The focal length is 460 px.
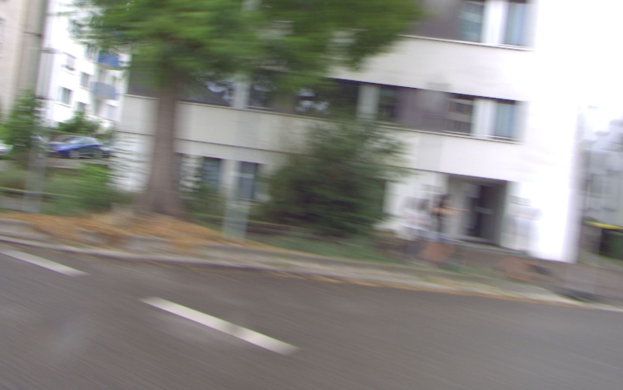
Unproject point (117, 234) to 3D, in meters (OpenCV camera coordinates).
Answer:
(-3.02, 0.59, 7.20)

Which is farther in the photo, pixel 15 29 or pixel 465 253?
pixel 15 29

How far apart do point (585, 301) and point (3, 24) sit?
1441 inches

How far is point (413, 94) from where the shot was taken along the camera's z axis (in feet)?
51.0

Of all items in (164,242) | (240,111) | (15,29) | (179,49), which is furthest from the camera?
(15,29)

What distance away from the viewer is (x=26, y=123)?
15815mm

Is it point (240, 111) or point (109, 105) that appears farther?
point (109, 105)

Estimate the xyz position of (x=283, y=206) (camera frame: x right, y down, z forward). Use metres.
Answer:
(-0.76, 0.30, 12.43)

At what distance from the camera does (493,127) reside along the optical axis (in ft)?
51.1

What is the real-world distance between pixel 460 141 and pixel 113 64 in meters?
11.8

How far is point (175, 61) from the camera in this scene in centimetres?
662

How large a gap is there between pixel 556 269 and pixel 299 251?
893 centimetres

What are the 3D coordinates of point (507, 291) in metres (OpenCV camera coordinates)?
(3.64, 1.72, 8.37)

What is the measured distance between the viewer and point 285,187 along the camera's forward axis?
1199cm

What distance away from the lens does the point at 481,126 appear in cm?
1553

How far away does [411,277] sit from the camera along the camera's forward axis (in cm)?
829

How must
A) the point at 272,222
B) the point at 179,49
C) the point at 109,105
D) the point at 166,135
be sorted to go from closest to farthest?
the point at 179,49 → the point at 166,135 → the point at 272,222 → the point at 109,105

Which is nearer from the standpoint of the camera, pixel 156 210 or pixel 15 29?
pixel 156 210

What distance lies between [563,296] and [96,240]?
836 centimetres

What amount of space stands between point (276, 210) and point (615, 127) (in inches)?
766

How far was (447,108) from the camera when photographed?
1544cm

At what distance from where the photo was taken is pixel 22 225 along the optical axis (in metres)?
7.30

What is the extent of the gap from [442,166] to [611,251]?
9.21 m
